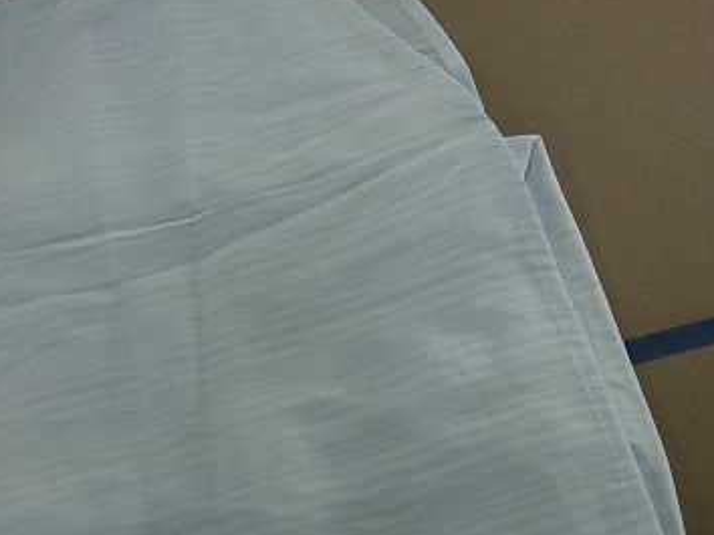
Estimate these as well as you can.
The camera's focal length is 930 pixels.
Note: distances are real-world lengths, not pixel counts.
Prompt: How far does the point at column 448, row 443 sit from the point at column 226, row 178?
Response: Approx. 16.2 centimetres.

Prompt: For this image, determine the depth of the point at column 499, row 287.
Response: Approx. 35.7 centimetres.

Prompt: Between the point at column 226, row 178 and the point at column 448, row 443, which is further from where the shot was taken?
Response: The point at column 226, row 178.

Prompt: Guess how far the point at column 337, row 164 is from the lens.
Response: Approx. 40.6 centimetres.

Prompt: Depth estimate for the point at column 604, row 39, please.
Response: Approx. 38.9 centimetres.

